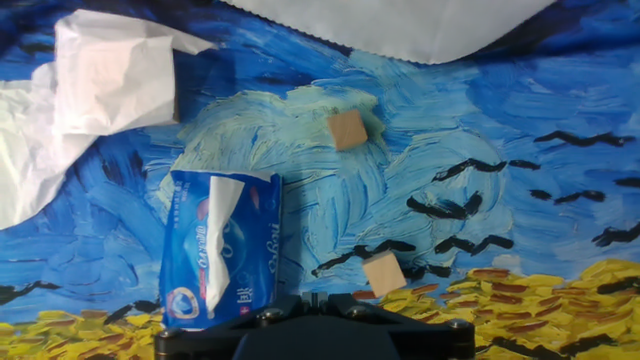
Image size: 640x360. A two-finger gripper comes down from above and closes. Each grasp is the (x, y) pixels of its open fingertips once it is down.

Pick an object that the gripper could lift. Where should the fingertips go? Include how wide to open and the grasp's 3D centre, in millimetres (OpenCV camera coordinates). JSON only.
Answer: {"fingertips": [[356, 283], [406, 259]], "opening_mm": 51, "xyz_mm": [54, 87, 412]}

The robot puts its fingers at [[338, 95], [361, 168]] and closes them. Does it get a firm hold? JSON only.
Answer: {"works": true}

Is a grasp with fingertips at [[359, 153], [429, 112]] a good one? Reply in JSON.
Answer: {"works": false, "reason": "finger_hits_object"}

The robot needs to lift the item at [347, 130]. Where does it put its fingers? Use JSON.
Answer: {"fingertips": [[319, 140], [372, 124]]}

